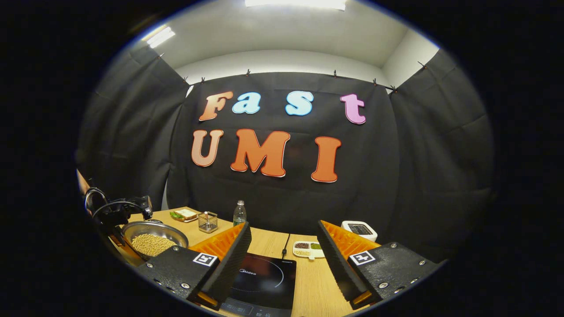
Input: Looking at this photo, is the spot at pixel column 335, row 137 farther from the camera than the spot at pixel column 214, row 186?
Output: No.
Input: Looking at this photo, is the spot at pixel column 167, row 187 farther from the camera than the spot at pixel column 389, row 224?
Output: Yes.
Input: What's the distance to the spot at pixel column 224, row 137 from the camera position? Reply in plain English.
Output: Looks like 850 millimeters.
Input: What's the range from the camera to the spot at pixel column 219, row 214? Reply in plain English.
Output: It's roughly 850 millimeters from the lens.
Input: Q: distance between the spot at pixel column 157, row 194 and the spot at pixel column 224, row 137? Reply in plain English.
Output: Straight line: 766 millimeters.
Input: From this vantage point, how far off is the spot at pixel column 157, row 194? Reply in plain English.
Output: The depth is 814 millimeters.
